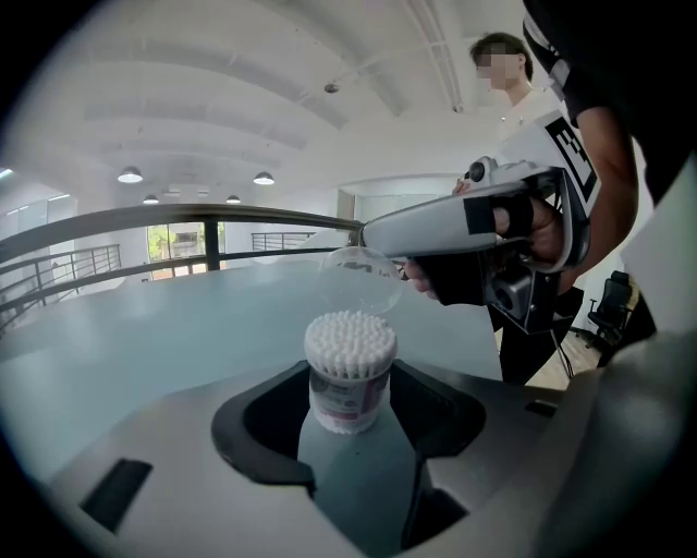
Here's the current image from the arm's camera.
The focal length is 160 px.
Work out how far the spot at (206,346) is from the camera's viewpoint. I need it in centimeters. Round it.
17 cm.

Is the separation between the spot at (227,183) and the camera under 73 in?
Nope

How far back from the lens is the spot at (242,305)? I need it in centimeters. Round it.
Its depth is about 30 cm.

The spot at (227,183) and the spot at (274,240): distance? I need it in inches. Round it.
It's about 110 in.

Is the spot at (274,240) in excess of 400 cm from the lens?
Yep

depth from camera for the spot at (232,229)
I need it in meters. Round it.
That's 5.70 m.

